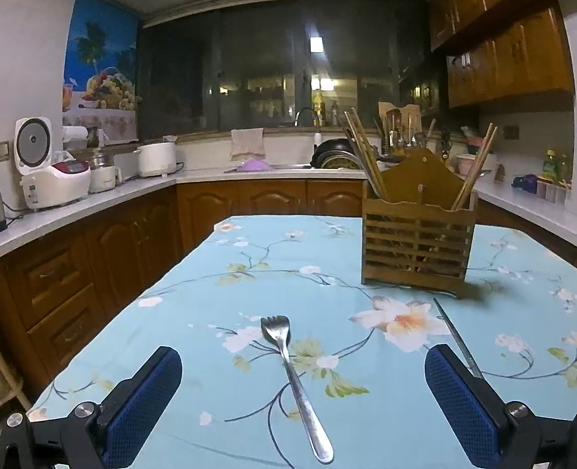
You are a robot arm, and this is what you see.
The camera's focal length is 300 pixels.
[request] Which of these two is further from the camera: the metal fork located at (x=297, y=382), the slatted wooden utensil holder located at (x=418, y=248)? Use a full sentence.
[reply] In this photo, of the metal fork located at (x=297, y=382) and the slatted wooden utensil holder located at (x=418, y=248), the more distant one is the slatted wooden utensil holder.
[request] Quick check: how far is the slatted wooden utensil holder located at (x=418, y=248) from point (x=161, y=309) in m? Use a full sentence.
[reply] Going straight from the slatted wooden utensil holder located at (x=418, y=248) to point (x=161, y=309) covers 0.329 m.
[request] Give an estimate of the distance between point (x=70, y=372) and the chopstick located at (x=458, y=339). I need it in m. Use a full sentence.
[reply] In the real scene, point (x=70, y=372) and the chopstick located at (x=458, y=339) are separated by 0.393 m, point to point.
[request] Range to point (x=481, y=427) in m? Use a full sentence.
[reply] The estimated depth of point (x=481, y=427) from the camera is 0.054 m.
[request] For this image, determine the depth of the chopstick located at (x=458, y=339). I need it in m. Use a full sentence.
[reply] Looking through the camera, the chopstick located at (x=458, y=339) is about 0.253 m away.
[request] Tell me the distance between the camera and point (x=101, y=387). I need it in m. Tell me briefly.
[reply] The scene depth at point (x=101, y=387) is 0.195 m.
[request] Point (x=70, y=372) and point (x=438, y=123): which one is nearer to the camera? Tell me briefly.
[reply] Depth-wise, of point (x=70, y=372) and point (x=438, y=123), the nearer is point (x=70, y=372).
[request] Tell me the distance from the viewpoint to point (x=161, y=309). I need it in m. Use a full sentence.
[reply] The estimated depth of point (x=161, y=309) from the camera is 0.329 m.
